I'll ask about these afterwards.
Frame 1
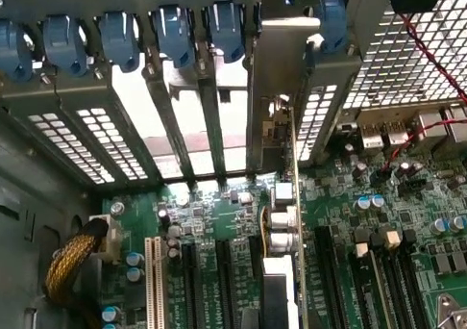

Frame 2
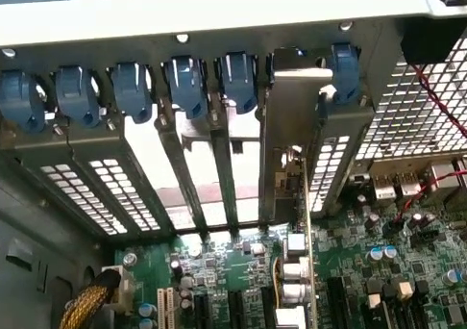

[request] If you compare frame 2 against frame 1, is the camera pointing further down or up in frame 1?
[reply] down
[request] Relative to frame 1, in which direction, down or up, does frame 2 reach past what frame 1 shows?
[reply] up
